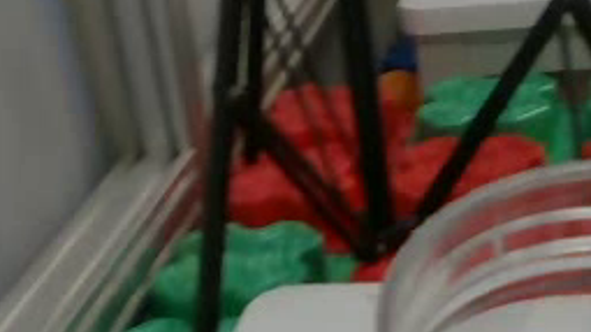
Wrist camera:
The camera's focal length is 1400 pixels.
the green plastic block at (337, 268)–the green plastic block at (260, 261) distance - 7 centimeters
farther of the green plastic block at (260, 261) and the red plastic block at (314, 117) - The red plastic block
